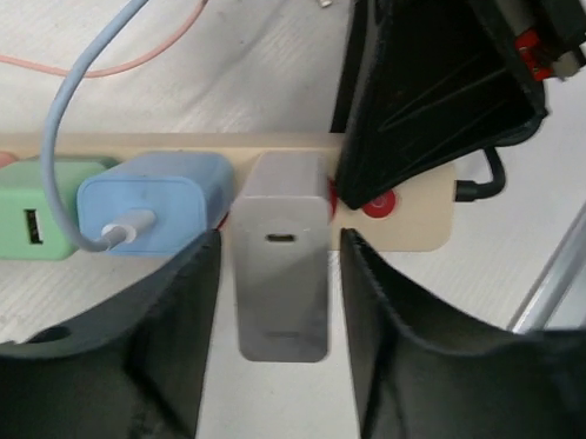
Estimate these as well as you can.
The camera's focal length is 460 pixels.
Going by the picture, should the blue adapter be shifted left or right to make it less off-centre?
right
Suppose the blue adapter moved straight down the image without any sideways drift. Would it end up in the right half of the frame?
no
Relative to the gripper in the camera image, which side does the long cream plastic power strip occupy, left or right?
right
